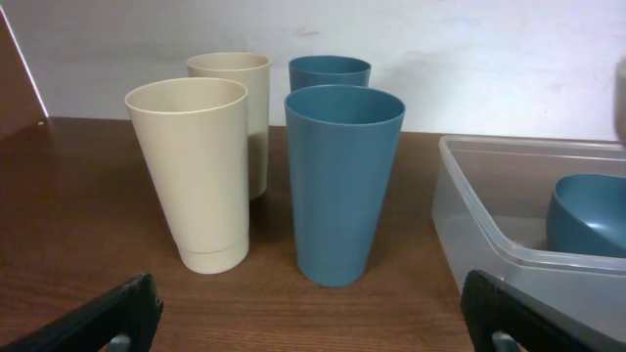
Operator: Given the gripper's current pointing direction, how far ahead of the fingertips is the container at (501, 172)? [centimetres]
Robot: Still 25.9cm.
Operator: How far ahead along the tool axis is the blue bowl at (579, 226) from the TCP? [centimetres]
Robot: That'd be 16.5cm.
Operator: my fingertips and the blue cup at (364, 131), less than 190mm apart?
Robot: yes
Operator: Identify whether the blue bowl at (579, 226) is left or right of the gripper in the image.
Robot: The blue bowl at (579, 226)? right.
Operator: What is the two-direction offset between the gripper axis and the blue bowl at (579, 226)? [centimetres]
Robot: It's 24.0cm right and 9.3cm down in the gripper's frame.
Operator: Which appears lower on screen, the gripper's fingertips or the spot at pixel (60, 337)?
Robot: In the picture, the spot at pixel (60, 337) appears lower than the gripper's fingertips.
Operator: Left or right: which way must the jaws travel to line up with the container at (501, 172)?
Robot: The answer is right.
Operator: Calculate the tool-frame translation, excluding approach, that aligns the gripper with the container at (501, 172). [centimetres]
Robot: The sideways and vertical offset from the gripper's axis to the container at (501, 172) is 21.6cm right and 8.4cm down.
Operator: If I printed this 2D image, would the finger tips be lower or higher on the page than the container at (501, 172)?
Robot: The finger tips are lower in the 2D image.
